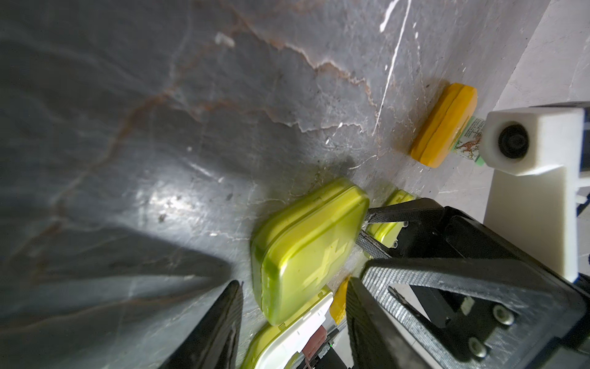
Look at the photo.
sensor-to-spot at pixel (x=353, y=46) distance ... 76 mm
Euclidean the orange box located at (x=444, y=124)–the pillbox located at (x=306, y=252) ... 167 mm
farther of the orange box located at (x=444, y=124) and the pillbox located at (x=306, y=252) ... the orange box
